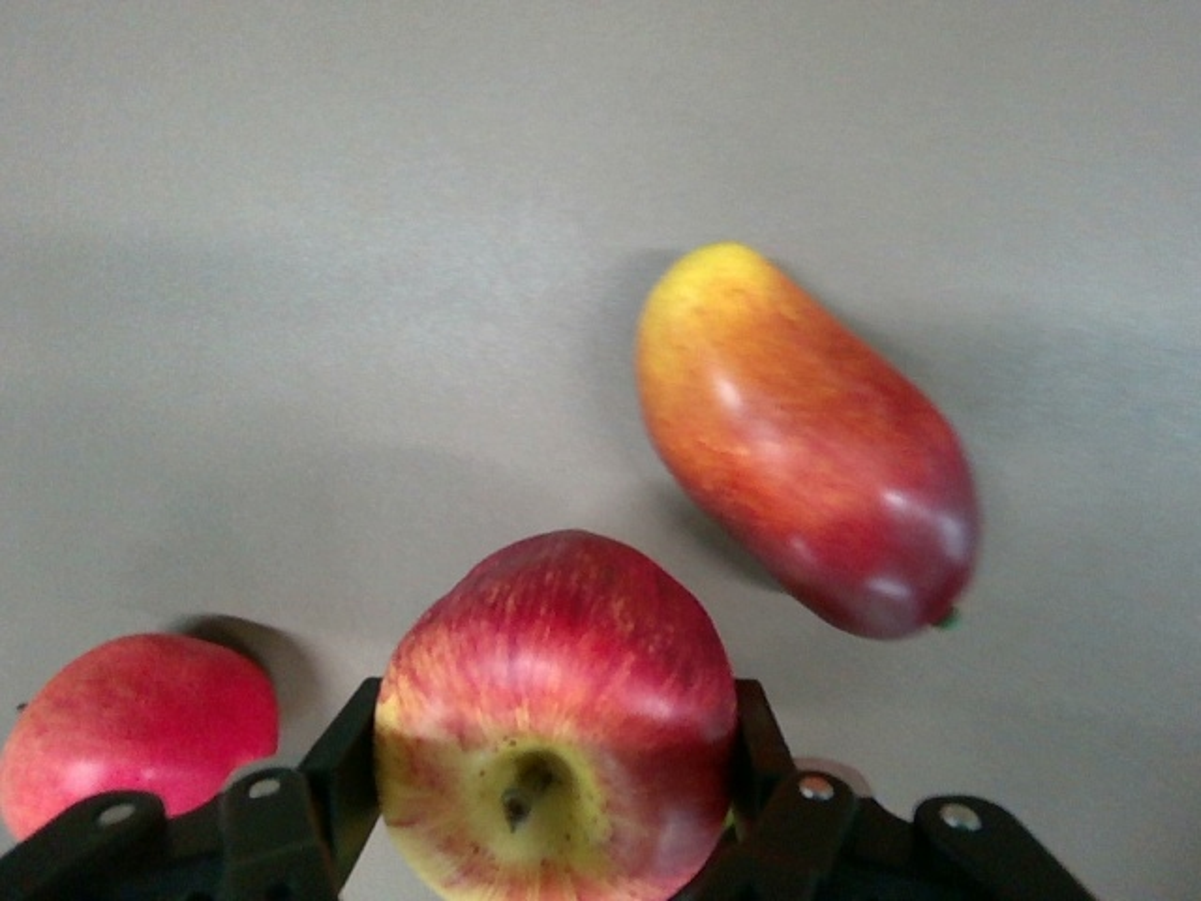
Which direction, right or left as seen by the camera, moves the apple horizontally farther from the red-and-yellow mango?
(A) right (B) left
B
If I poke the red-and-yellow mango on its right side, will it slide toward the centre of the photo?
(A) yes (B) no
A
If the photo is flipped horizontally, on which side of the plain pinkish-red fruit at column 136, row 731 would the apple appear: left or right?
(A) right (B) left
B
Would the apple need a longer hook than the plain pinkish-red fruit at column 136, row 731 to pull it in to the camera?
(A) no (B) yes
A
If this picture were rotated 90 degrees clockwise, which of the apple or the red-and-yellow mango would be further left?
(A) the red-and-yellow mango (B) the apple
B
